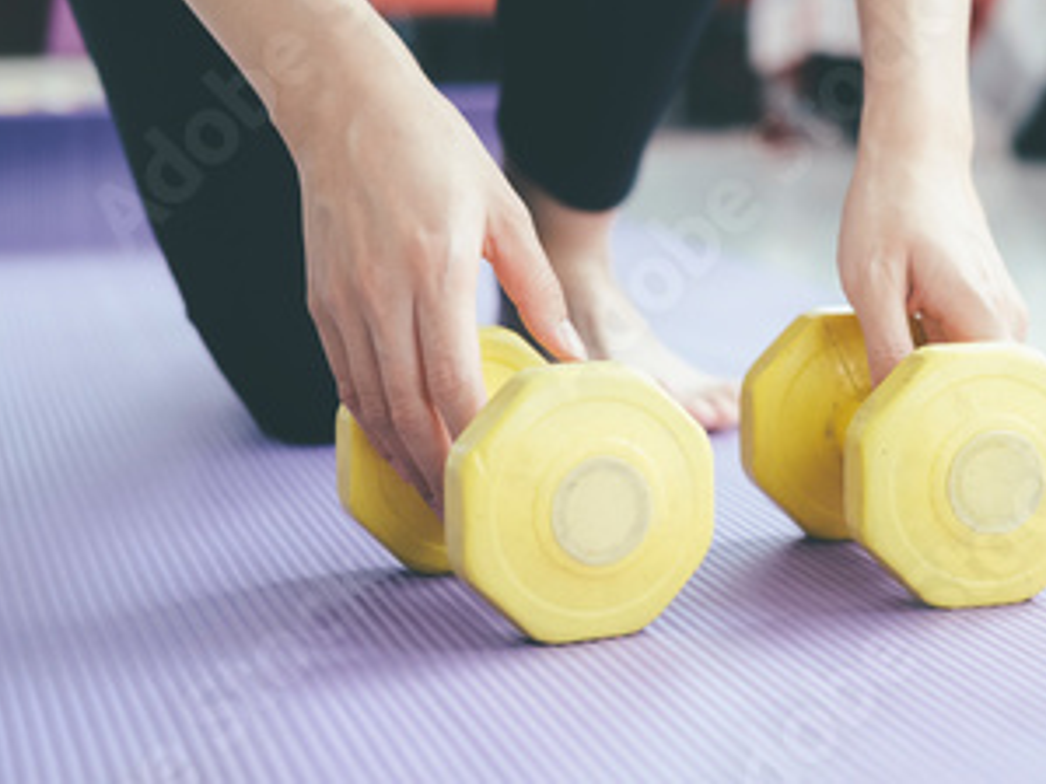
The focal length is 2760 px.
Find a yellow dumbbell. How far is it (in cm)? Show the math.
Pixel: (550, 495)
Edges: (337, 481), (711, 509)
Span in pixels = √((711 - 337)² + (509 - 481)²) = 375 px
Real span ≈ 15.7 cm
Distance from the camera = focal length · real span / span in pixels = 2760 · 15.7 / 375 = 115.6 cm
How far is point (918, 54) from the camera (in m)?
1.24
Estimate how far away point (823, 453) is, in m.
1.27
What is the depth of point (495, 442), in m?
1.13
